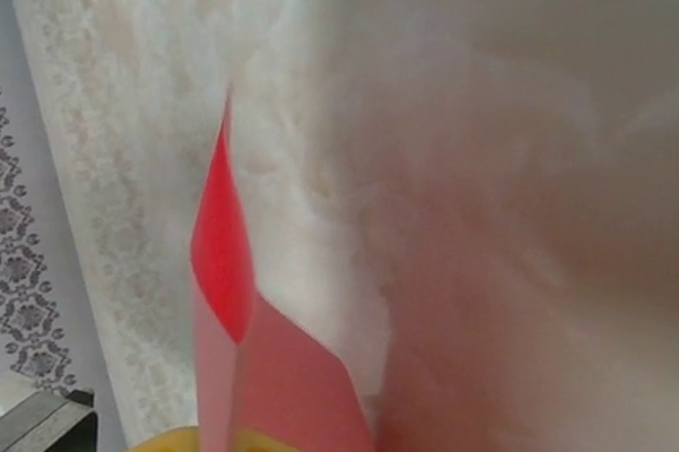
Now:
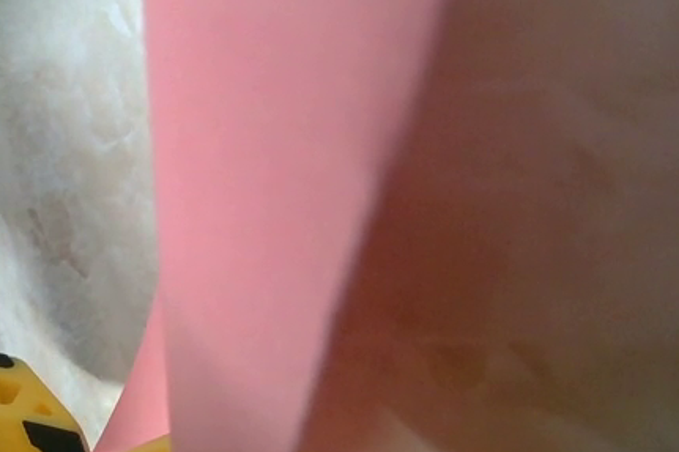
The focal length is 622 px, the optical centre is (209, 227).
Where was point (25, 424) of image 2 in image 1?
out of view
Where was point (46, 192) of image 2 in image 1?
hidden
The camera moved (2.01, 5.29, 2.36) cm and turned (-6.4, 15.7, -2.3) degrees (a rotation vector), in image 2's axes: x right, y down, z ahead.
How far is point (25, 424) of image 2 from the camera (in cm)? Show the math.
In image 1: out of view, so can't triangulate
Depth ≈ 16.8 cm
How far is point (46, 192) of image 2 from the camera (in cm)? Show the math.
In image 1: hidden, so can't triangulate
Depth ≈ 20.7 cm
